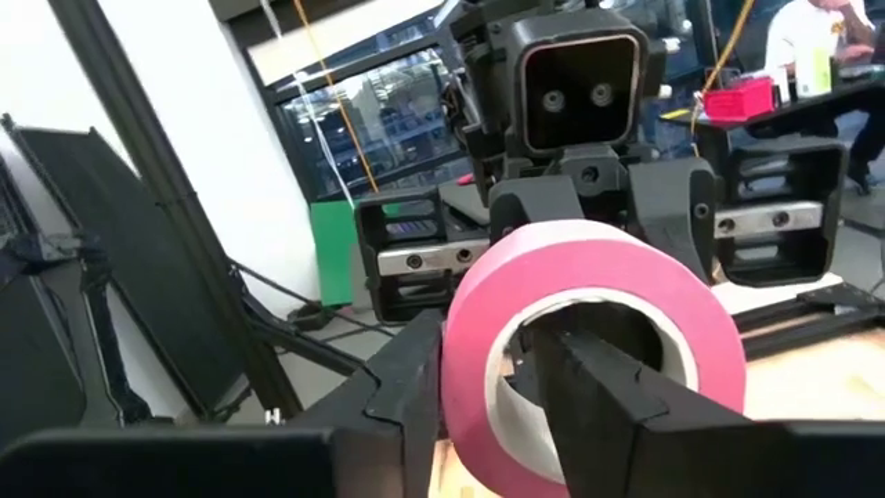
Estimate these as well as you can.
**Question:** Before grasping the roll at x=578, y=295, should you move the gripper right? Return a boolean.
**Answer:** true

